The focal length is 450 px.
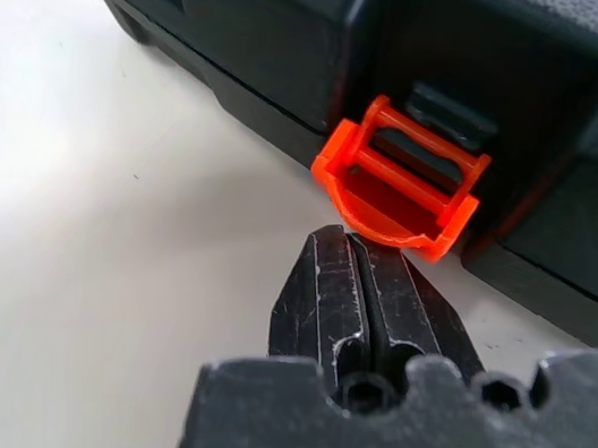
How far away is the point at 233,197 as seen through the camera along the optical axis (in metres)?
0.121

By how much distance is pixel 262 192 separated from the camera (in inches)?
4.76

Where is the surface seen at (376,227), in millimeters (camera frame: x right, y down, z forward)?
(15, 1, 85)

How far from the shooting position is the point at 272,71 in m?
0.086

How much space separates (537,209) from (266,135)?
6.6 cm

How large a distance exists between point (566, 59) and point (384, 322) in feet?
0.146

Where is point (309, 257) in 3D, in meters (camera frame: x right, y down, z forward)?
(0.002, 0.006, 0.082)

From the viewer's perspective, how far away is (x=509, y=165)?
0.256 ft

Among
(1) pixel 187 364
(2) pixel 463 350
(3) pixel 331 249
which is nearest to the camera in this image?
(2) pixel 463 350

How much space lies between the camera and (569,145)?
0.195 feet

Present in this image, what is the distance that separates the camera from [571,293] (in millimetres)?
77

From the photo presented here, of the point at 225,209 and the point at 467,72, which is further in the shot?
the point at 225,209

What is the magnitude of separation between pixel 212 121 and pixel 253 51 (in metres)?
0.050

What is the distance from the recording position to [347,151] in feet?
0.267

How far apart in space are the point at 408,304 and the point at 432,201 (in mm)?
20

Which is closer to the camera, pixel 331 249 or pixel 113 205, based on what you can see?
pixel 331 249

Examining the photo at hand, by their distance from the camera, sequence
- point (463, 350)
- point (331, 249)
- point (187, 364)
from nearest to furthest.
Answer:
point (463, 350)
point (331, 249)
point (187, 364)

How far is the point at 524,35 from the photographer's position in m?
0.062

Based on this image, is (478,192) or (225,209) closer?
(478,192)

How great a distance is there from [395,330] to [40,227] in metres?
0.102

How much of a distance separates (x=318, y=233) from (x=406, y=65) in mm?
36

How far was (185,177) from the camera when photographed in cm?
12.5

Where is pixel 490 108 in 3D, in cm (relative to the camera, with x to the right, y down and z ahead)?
(3.2, -1.9, 7.3)
